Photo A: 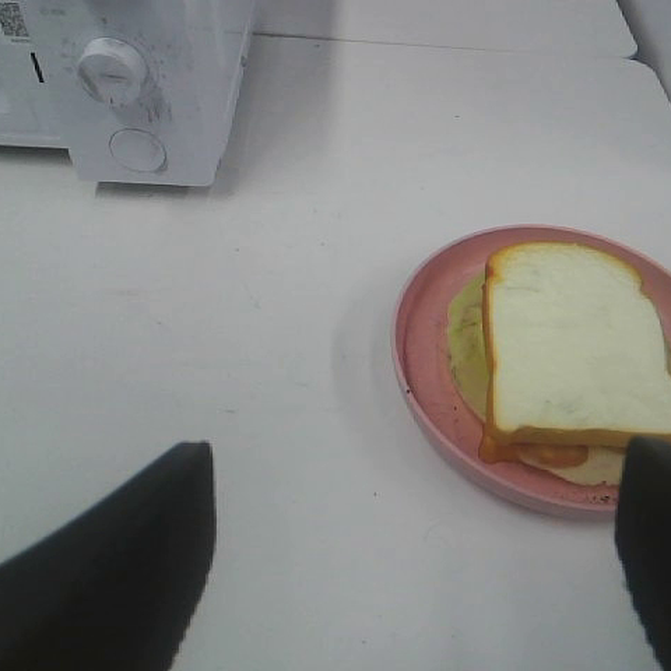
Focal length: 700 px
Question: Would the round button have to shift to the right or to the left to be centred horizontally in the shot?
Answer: right

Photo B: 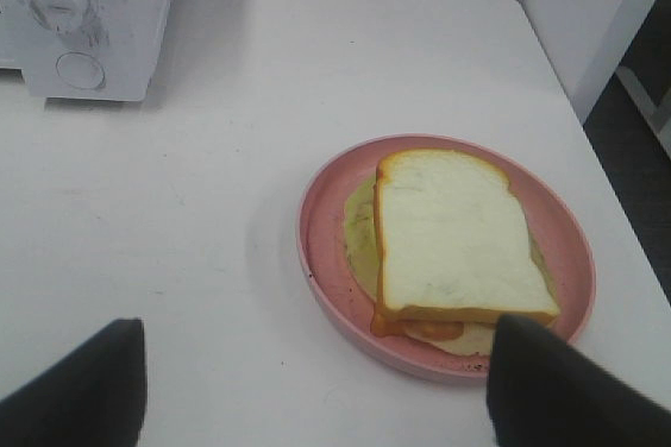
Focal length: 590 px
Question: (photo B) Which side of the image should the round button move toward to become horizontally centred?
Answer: right

